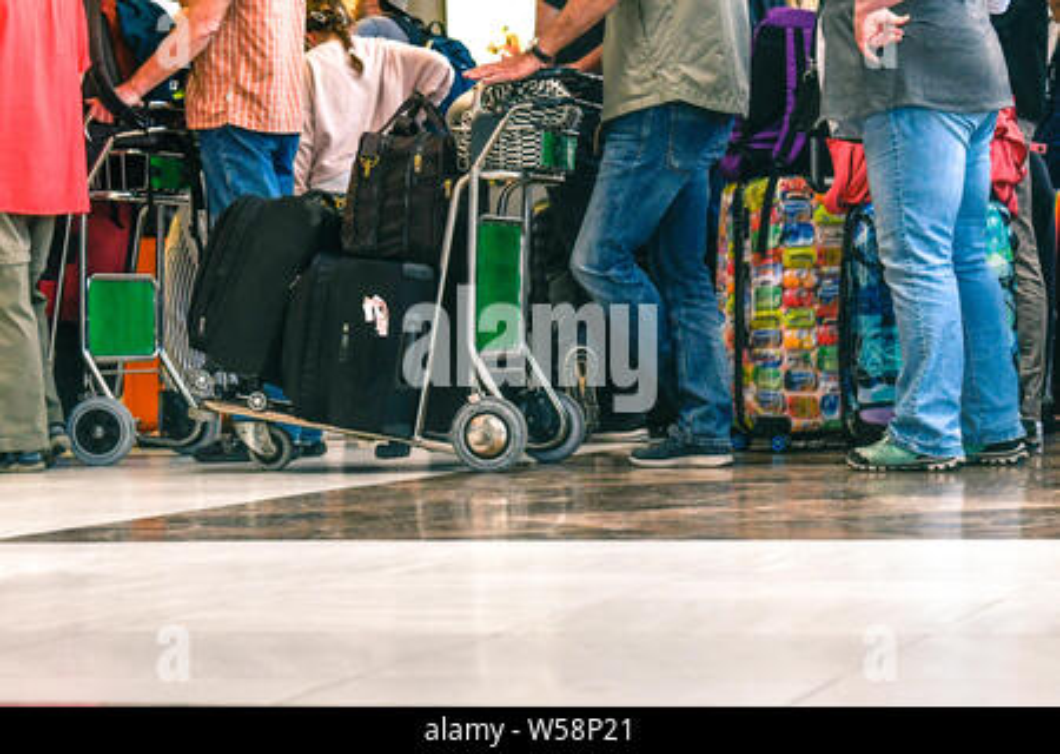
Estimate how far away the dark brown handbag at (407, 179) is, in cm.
690.8
